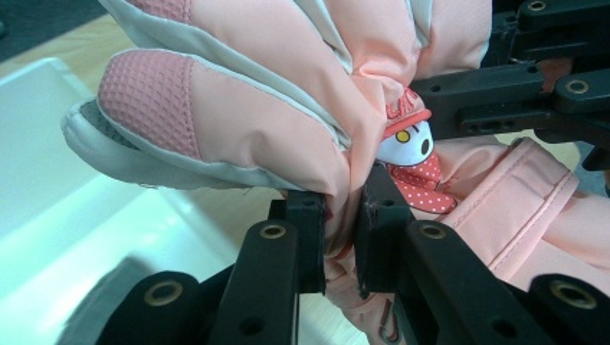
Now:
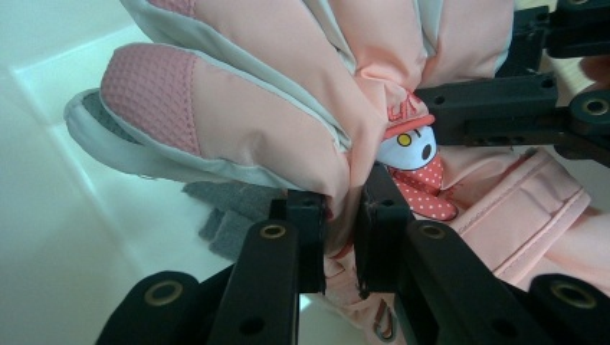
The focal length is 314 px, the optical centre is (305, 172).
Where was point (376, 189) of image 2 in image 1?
on the gripper
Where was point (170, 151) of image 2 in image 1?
moved
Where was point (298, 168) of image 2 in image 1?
moved
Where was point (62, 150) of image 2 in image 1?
out of view
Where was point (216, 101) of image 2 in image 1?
moved
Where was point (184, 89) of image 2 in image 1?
moved
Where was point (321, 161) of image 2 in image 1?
moved
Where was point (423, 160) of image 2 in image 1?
moved
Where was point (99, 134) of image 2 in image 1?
moved
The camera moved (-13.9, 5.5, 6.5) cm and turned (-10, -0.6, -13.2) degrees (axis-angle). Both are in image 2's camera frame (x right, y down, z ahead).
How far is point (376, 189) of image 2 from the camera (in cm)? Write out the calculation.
In image 1: it moves with the camera, so can't triangulate
Depth by eye ≈ 8.0 cm
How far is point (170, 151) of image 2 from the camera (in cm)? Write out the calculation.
In image 1: it moved, so can't triangulate
Depth by eye ≈ 7.2 cm
